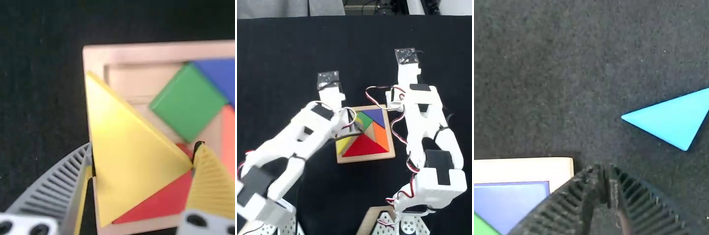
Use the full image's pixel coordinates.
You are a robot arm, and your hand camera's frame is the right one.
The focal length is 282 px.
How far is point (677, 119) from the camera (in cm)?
13.4
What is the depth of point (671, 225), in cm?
9.3
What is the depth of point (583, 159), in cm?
14.2
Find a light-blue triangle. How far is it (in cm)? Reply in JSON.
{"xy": [676, 117], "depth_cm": 13.4}
